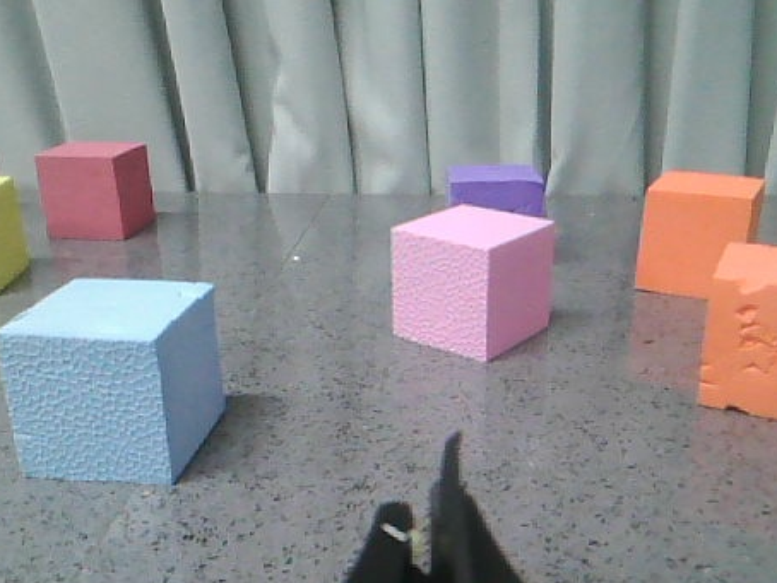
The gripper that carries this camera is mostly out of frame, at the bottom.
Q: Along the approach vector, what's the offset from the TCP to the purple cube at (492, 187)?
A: 43.9 centimetres.
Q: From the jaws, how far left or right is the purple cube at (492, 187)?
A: 4.5 centimetres right.
